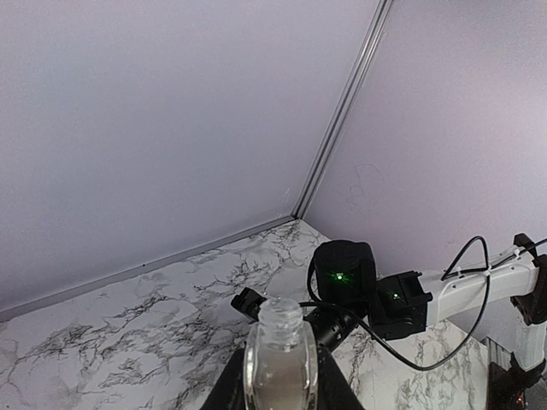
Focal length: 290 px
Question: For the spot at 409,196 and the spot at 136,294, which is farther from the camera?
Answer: The spot at 409,196

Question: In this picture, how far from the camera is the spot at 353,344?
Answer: 0.503m

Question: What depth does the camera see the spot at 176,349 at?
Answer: 0.376m

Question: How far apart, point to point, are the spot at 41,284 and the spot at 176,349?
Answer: 0.251m

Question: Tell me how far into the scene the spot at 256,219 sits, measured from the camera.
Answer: 0.794m

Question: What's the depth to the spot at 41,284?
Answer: 0.348m

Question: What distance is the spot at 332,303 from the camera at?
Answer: 0.332m

